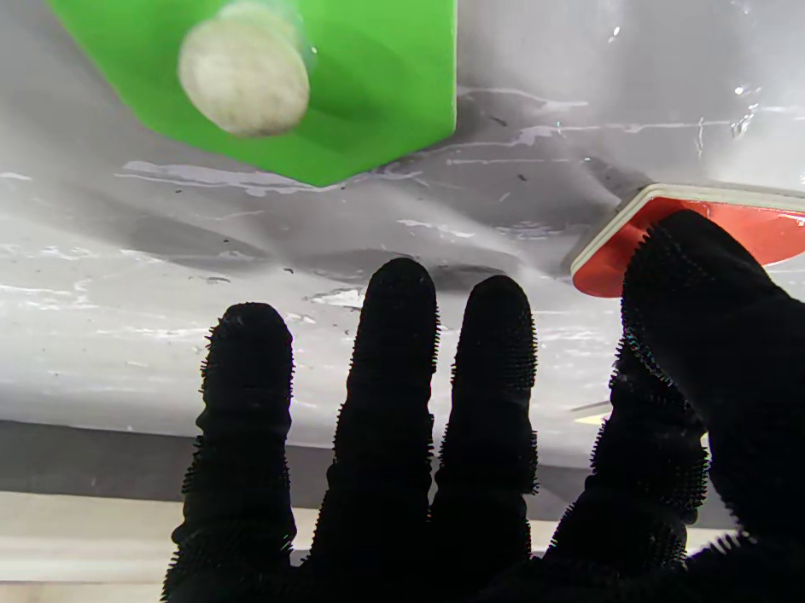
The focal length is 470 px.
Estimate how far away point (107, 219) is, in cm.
9.5
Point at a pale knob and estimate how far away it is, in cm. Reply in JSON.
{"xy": [304, 82], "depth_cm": 5.2}
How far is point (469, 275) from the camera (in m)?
0.117
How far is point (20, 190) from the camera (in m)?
0.087
